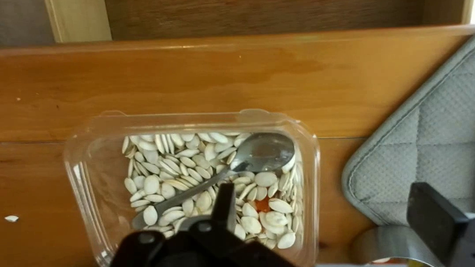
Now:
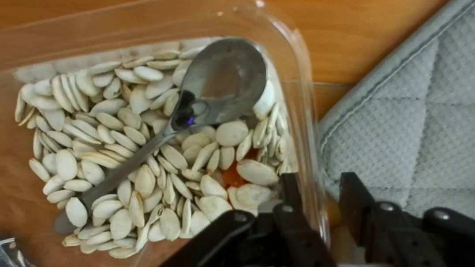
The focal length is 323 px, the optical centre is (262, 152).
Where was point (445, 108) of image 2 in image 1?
[430, 148]
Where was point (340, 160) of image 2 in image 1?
[363, 186]
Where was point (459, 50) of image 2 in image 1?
[433, 113]
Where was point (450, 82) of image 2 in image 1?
[430, 132]
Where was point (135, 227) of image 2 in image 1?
hidden
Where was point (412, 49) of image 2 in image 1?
[403, 114]
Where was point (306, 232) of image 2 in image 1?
on the gripper
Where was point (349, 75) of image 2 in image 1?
[364, 131]
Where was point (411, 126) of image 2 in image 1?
[408, 161]
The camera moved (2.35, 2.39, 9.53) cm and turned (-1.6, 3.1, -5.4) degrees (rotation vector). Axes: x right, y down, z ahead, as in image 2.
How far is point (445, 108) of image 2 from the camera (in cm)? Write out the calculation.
Match in image 1: (430, 148)
Lens distortion: small
Without the rotation = (430, 148) rotated by (1.6, -3.1, 5.4) degrees = (408, 154)
Disparity in y = 154 - 108 = 46 px
Pixels from centre = 154 - 152 = 2 px
Depth = (focal length * move down - pixels from centre * move ahead) / disparity = (323 * 2.39 - 2 * 9.53) / 46 = (771.97 - 19.06) / 46 = 752.91 / 46 = 16.4 cm
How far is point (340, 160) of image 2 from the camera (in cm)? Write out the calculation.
Match in image 1: (363, 186)
Lens distortion: small
Without the rotation = (363, 186) rotated by (1.6, -3.1, 5.4) degrees = (341, 185)
Disparity in y = 185 - 160 = 25 px
Pixels from centre = 185 - 152 = 33 px
Depth = (focal length * move down - pixels from centre * move ahead) / disparity = (323 * 2.39 - 33 * 9.53) / 25 = (771.97 - 314.49) / 25 = 457.48 / 25 = 18.3 cm
